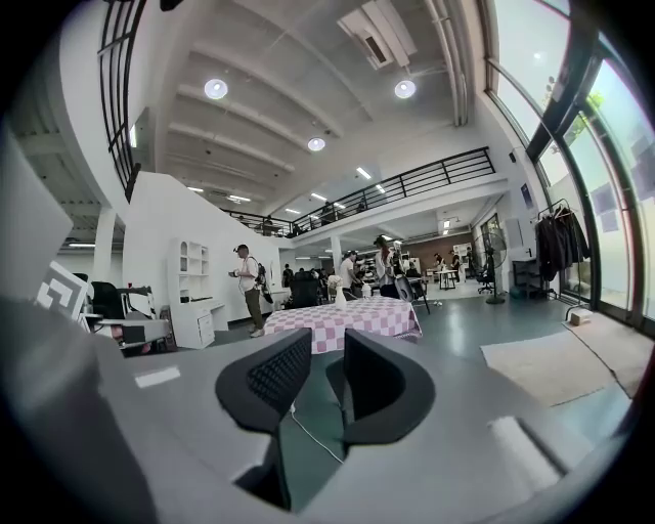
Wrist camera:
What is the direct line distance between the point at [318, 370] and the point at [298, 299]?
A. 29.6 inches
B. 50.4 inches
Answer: B.
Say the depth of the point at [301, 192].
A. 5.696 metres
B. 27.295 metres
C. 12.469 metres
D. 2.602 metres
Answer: A.
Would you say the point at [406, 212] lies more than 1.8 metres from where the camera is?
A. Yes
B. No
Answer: A.
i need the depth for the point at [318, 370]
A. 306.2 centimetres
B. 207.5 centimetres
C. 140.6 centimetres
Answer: C.
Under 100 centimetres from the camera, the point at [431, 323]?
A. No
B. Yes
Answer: A.
